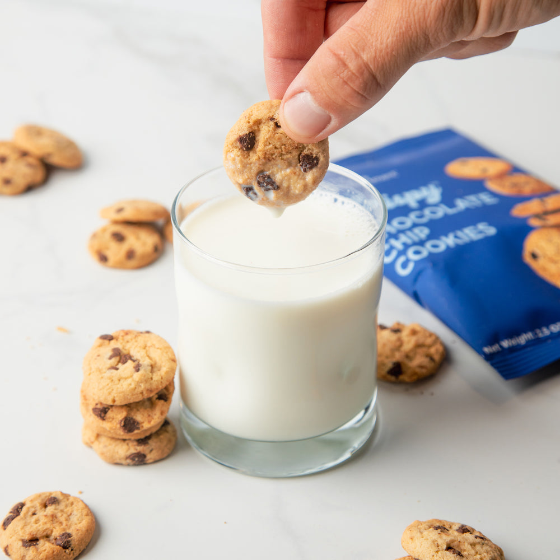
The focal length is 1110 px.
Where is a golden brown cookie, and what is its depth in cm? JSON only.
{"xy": [271, 159], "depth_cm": 38.2}
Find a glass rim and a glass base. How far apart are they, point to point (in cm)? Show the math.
Glass rim: at (293, 269), depth ≈ 37.0 cm
Glass base: at (279, 451), depth ≈ 41.4 cm
Gap in the image plane ≈ 6.8 cm
Depth gap = 41.4 - 37.0 = 4.4 cm
Total distance = √(gap in the image plane² + depth gap²) = √(6.8² + 4.4²) = 8.1 cm
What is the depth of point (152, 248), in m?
0.53
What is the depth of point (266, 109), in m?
0.39
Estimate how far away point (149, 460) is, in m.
0.42
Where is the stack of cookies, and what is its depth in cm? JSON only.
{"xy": [128, 397], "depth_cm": 39.9}
